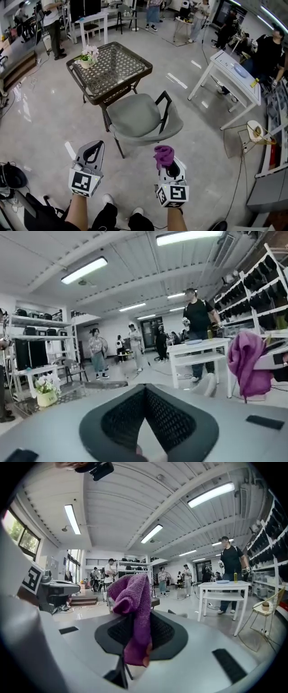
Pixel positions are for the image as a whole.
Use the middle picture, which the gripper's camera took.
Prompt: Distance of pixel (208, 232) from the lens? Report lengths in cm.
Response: ~115.9cm.

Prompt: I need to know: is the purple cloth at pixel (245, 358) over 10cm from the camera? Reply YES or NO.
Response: YES.

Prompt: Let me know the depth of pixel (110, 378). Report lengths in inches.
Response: ~137.6in.

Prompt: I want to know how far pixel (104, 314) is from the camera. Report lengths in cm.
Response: ~489.6cm.

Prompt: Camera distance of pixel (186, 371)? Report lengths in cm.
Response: ~287.0cm.

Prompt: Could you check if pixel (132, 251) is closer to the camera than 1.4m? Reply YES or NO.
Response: NO.

